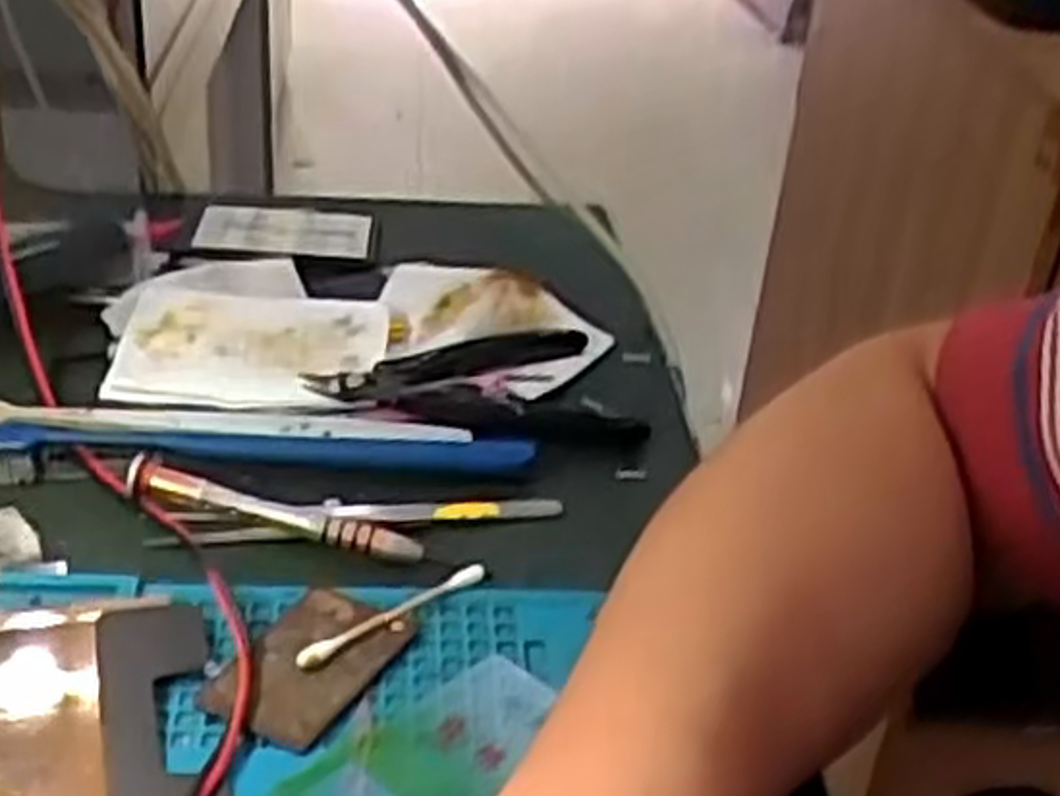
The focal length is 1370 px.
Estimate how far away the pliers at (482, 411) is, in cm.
50.8
